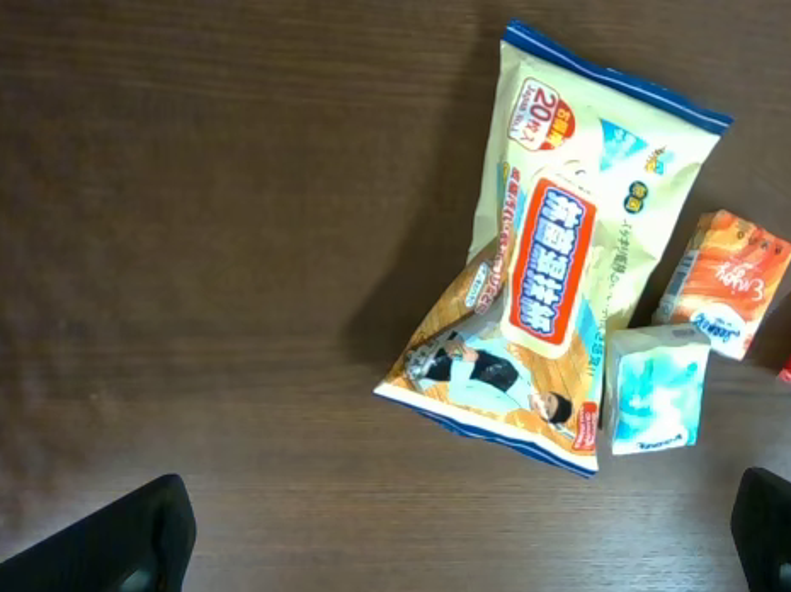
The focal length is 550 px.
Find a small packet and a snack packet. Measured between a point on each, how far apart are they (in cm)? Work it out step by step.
Small packet: pixel (728, 274), depth ≈ 31.8 cm
Snack packet: pixel (599, 142), depth ≈ 30.3 cm
Offset across the image ≈ 10.6 cm
Depth offset = 31.8 - 30.3 = 1.5 cm
Distance = √(offset across the image² + depth offset²) = √(10.6² + 1.5²) = 10.7 cm
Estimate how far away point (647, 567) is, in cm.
36.1
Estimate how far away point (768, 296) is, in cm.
32.2
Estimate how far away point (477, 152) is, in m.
0.327
